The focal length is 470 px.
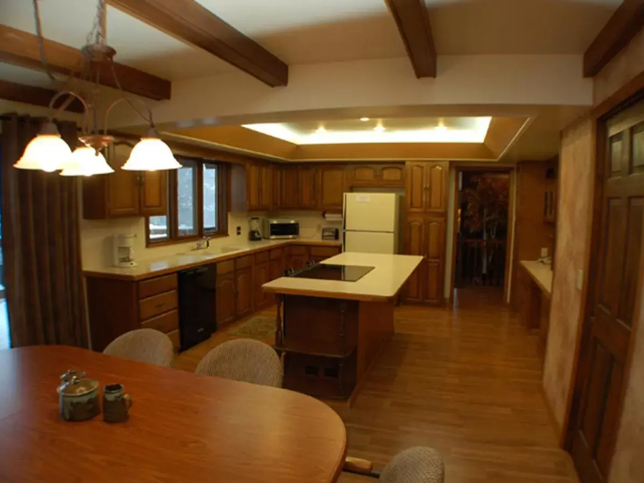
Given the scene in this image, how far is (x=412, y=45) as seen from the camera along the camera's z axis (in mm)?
2257

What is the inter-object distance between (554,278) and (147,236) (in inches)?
149

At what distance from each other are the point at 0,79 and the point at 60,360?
2.20 meters

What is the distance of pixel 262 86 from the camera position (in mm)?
3126

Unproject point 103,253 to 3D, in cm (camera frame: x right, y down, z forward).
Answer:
(-200, 11, 426)

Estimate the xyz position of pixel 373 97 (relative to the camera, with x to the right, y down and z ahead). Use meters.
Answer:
(0.31, -0.88, 2.86)

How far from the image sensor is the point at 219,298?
16.7ft

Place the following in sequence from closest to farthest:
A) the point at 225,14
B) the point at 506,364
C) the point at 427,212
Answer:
1. the point at 225,14
2. the point at 506,364
3. the point at 427,212

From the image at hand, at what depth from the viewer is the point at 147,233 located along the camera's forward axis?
4.80 metres

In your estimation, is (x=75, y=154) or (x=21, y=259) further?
(x=21, y=259)

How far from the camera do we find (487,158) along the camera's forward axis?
19.8 feet

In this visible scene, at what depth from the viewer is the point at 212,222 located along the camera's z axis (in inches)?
242

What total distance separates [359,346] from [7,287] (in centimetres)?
262

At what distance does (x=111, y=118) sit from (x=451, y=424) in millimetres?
3510

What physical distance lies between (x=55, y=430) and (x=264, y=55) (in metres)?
2.12

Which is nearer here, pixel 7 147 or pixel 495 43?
pixel 495 43

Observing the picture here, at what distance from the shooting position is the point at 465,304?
21.8ft

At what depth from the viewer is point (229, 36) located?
2.33 metres

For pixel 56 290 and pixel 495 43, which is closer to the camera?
pixel 495 43

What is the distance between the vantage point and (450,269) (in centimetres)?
685

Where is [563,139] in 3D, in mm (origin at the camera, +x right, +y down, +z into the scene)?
(1733, -734, 3360)

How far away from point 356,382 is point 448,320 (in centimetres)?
251

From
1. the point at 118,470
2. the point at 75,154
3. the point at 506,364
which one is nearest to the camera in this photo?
the point at 118,470
